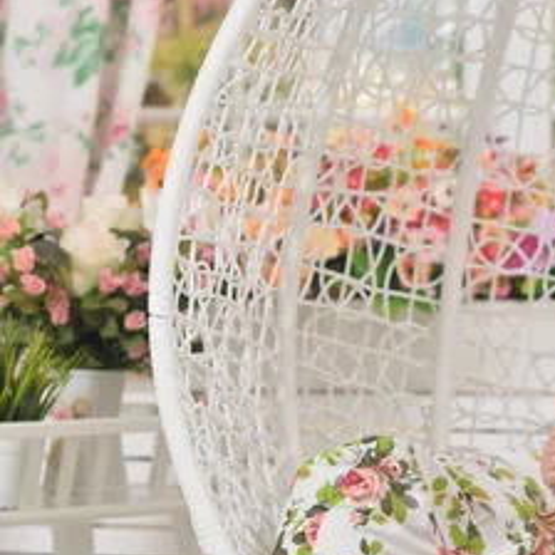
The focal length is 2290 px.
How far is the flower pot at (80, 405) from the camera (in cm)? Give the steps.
Endpoints: (82, 368), (82, 504)
Physical size ≈ 15.3 cm
Size in pixels = 504 − 368 = 136 px
Depth = focal length × physical size / size in pixels = 2290 × 15.3 / 136 = 257.6 cm
